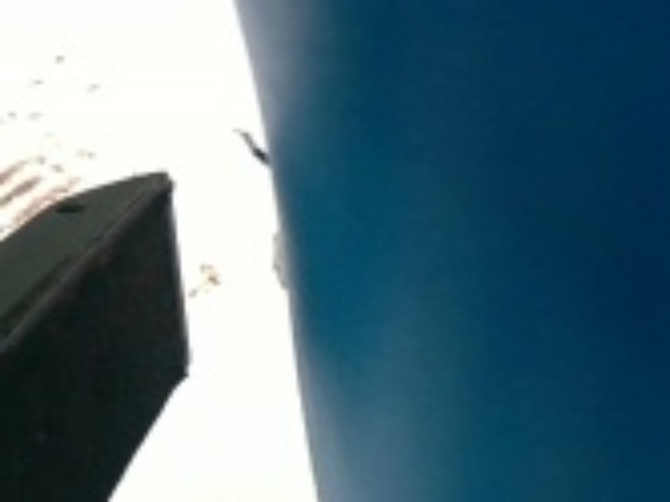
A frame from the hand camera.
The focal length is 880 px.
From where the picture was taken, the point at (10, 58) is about 14 in away.
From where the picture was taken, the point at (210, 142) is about 11 in away.
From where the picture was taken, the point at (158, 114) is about 12 in away.
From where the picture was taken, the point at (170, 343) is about 4 in away.
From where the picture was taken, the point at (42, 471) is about 3 in away.
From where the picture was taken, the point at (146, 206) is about 4 in away.
